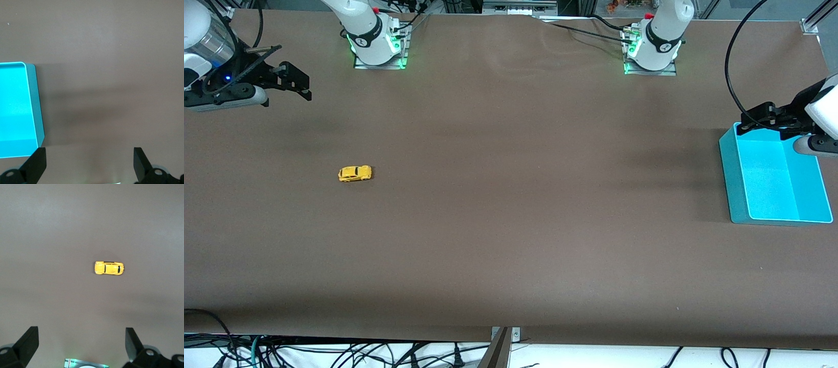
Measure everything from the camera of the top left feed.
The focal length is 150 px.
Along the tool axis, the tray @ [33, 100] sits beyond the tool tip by 34 centimetres.
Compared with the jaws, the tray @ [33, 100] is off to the left.
